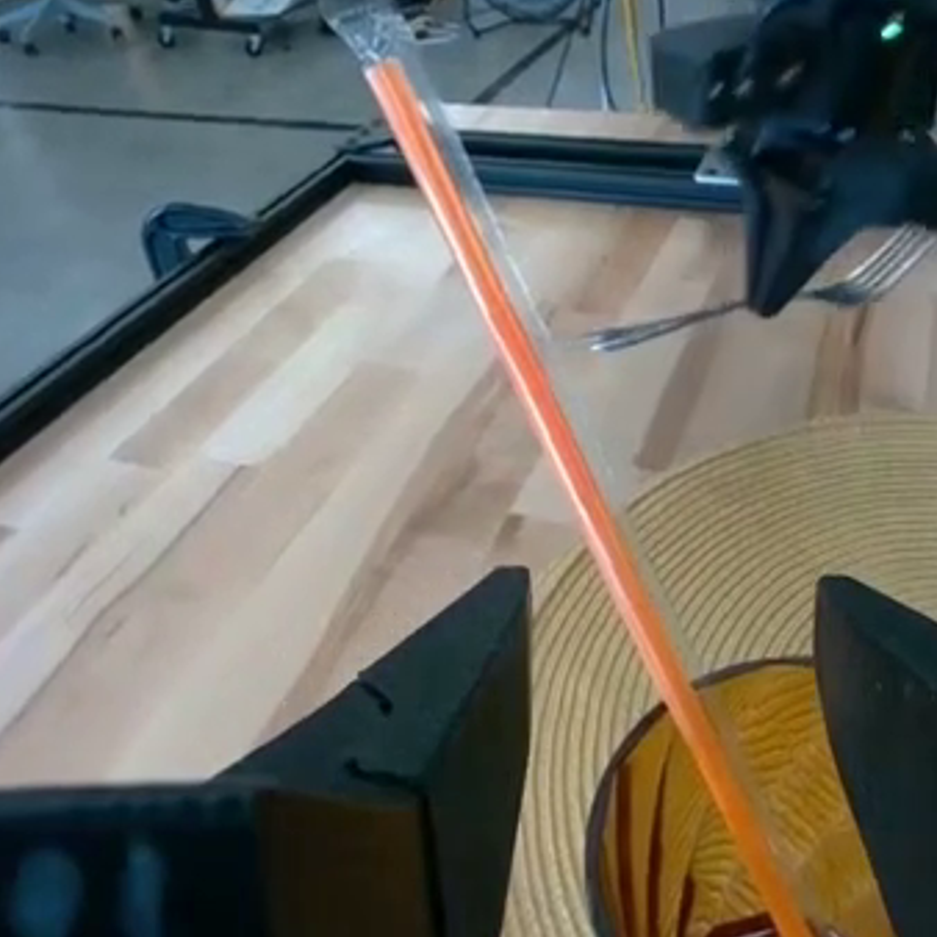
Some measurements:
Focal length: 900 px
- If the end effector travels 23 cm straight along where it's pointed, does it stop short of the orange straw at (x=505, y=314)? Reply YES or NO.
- NO
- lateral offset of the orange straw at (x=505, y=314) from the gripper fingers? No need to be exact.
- Left: 3 cm
